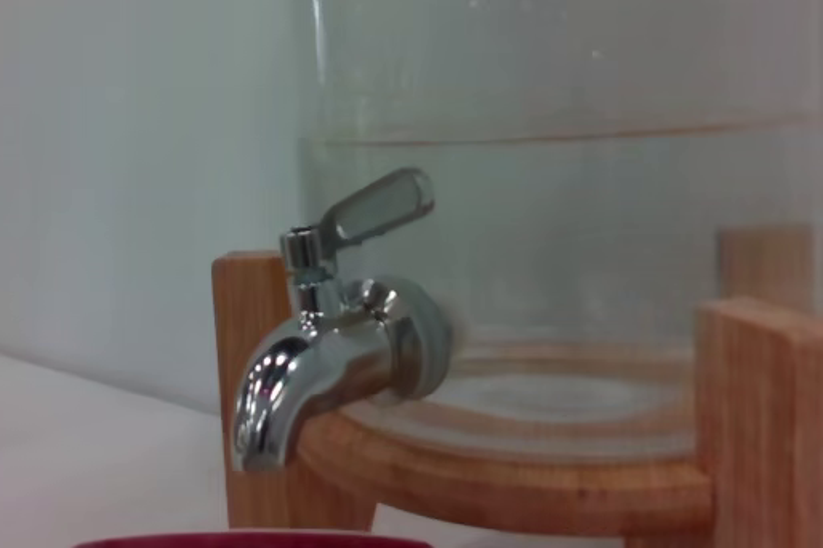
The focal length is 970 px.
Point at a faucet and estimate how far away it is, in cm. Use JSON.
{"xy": [372, 338], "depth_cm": 24.2}
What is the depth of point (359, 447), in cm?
26.1
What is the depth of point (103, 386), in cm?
69.9
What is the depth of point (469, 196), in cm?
24.3
